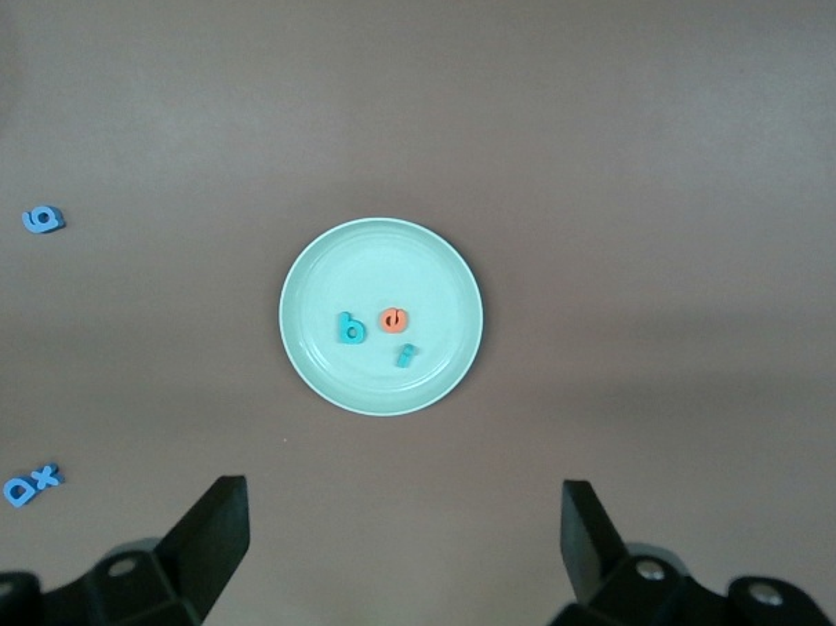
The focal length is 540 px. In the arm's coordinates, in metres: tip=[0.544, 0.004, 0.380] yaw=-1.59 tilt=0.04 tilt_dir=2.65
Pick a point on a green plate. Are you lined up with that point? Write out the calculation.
Green plate: at (415, 269)
Spot straight below the gripper: (436, 300)
Offset right in the image ≈ -0.021 m
Offset up in the image ≈ 0.032 m
Image right, in the arm's axes = (cos(yaw), sin(yaw)) = (cos(-1.59), sin(-1.59)) = (-0.019, -1.000)
Image up, in the arm's axes = (-sin(yaw), cos(yaw)) = (1.000, -0.019)
Move = offset right · image right + offset up · image up = -0.021 · (-0.019, -1.000) + 0.032 · (1.000, -0.019) = (0.032, 0.020) m
New position = tip + move = (0.544, 0.004) + (0.032, 0.020) = (0.576, 0.024) m
Distance to move = √(0.032² + 0.020²) = 0.038 m
Lined up (within 0.02 m)? 0.038 ≥ 0.02, so no
